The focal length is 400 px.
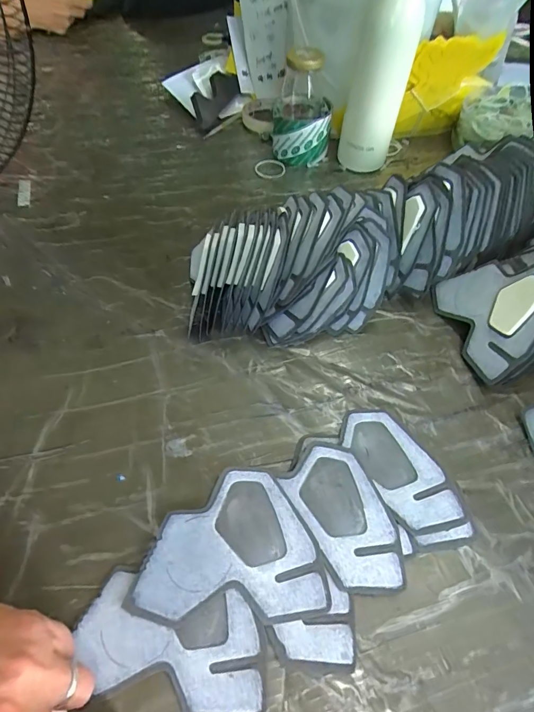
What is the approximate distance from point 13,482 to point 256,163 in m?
0.524

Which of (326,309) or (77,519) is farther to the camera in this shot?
(326,309)

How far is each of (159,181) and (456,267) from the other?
391 mm

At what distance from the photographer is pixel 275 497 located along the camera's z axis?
295 millimetres

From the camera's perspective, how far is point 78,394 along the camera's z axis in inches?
13.80

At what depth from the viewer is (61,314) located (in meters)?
0.399

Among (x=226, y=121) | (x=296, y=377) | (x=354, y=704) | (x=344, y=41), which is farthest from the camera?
(x=226, y=121)

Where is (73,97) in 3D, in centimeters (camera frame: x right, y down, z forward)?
(-31.2, -41.7, 64.1)

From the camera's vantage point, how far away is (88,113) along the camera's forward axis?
25.20 inches

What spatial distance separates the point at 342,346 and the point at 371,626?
8.96 inches

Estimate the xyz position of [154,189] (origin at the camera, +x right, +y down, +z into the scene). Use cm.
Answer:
(-14.8, -22.0, 52.6)

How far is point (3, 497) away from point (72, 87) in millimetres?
635

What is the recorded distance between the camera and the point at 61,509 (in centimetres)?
29.4

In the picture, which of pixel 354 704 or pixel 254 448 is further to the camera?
pixel 254 448

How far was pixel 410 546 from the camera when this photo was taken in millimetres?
283

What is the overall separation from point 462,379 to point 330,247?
0.173 m

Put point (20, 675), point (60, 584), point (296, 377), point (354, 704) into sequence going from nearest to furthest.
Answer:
point (20, 675)
point (354, 704)
point (60, 584)
point (296, 377)

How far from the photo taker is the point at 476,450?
1.076 ft

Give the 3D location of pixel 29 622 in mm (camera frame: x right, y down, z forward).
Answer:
(-125, 141, 210)

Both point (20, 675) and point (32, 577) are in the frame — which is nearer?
point (20, 675)

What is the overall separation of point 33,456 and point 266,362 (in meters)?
0.208

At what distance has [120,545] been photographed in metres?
0.281

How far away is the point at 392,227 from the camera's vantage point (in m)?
0.404
